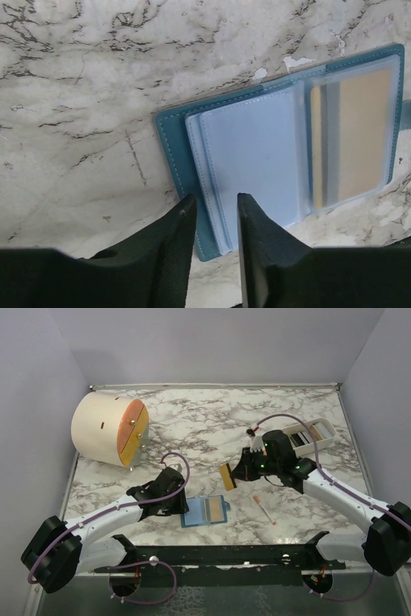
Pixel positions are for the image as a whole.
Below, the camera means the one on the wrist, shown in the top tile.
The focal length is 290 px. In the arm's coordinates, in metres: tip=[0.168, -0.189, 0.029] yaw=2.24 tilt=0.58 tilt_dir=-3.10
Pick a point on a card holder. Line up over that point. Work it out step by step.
Card holder: pixel (245, 142)
Going straight down, the gripper lands at: (208, 187)
Gap right in the image: about 0.021 m
Gap up in the image: about 0.024 m
Image right, in the arm's axes = (cos(yaw), sin(yaw)) = (cos(2.24), sin(2.24)) = (-0.620, 0.784)
Image up, in the arm's axes = (-sin(yaw), cos(yaw)) = (-0.784, -0.620)
Move = gap right * image right + gap up * image up = 0.021 * (-0.620, 0.784) + 0.024 * (-0.784, -0.620) = (-0.032, 0.002) m
Goal = tip + move = (0.168, -0.189) + (-0.032, 0.002) = (0.136, -0.187) m
Distance to move = sqrt((-0.032)^2 + 0.002^2) = 0.032 m
Lined up before moving (within 0.02 m)? 0.032 >= 0.02, so no
